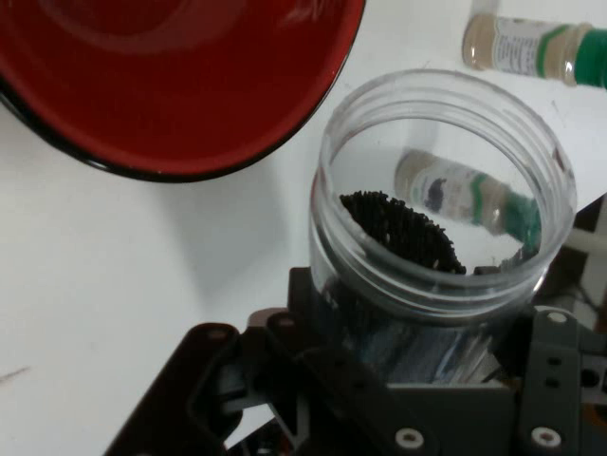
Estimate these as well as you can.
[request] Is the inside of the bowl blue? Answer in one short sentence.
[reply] No, the inside of the bowl is red.
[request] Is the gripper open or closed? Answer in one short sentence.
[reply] The gripper is closed around a clear jar.
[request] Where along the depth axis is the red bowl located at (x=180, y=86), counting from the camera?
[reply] roughly 0.227 m
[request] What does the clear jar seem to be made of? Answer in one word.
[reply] Plastic
